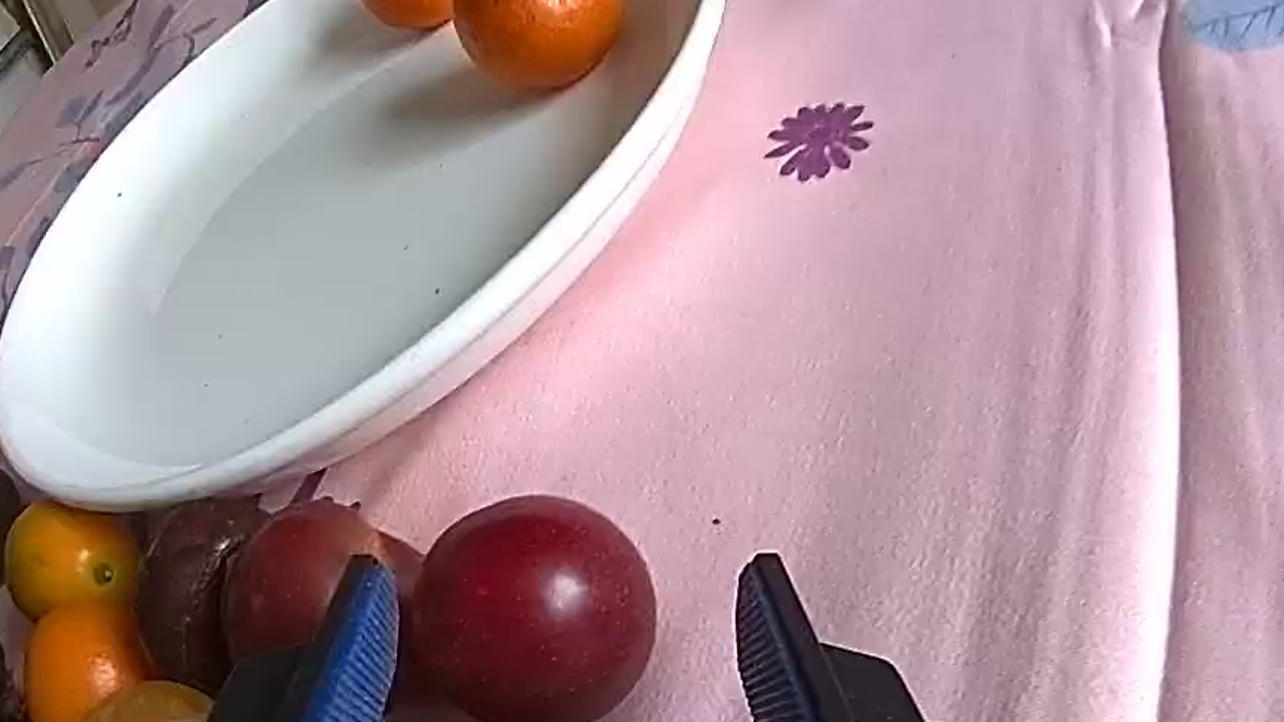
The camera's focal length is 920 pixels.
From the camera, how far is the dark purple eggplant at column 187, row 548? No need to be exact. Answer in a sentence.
The distance between the camera and the dark purple eggplant at column 187, row 548 comes out to 6 inches.
